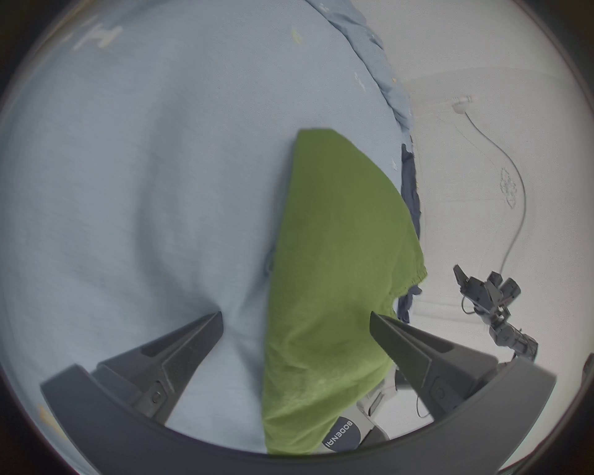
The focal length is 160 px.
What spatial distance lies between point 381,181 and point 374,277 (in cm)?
8.5

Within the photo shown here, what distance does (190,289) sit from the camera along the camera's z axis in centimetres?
7.0

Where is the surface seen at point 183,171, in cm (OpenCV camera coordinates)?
(-5.6, -3.3, 6.6)

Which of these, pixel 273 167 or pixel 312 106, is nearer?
pixel 273 167

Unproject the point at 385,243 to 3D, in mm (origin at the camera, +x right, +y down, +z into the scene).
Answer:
(82, 5, 136)

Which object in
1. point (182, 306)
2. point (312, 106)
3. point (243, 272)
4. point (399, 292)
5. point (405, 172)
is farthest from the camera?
point (405, 172)

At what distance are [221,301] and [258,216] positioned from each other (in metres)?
0.055

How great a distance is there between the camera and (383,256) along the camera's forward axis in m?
0.137

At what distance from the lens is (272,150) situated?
104 millimetres

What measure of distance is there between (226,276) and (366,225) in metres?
0.101

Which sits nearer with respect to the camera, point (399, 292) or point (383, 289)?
point (383, 289)

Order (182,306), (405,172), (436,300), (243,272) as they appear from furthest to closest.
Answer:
(436,300) → (405,172) → (243,272) → (182,306)

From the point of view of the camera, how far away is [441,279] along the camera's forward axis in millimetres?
623

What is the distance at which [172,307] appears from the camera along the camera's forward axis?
0.062m

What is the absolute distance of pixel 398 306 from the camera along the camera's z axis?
42.3cm

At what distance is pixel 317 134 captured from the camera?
0.101 metres

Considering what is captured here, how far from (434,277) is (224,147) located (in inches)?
38.43

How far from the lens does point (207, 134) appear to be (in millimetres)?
72

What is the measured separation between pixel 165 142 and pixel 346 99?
0.261m

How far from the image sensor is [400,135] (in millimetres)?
518

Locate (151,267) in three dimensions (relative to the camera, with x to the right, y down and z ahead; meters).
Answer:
(-0.066, 0.014, 0.057)

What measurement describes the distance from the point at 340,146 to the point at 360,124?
18.9cm

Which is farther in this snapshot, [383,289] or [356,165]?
[383,289]
